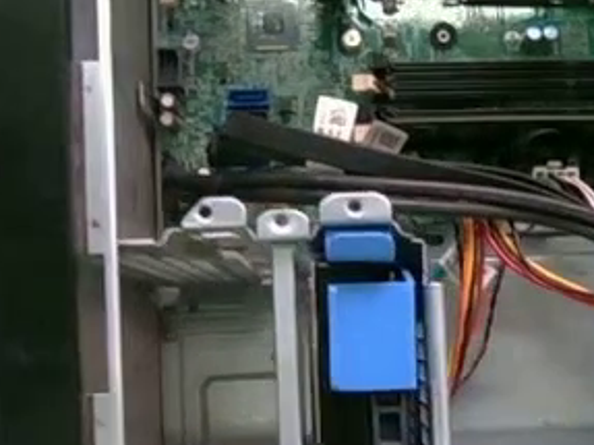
depth of the point at x=75, y=241
Report lengths in mm. -> ~188 millimeters
What is the depth value of the point at x=212, y=290 in mm? -> ~355 millimeters
Could you estimate how far the point at x=321, y=348 is from the camera in mm? -> ~201 millimeters
I'm trying to figure out if the point at x=114, y=427 or the point at x=512, y=25 is closer to the camera. Which? -> the point at x=114, y=427
Camera distance of the point at x=247, y=152 in mm? -> ~294 millimeters
what is distance of the point at x=421, y=319 to the camera
Report lengths in mm. -> ~206 millimeters
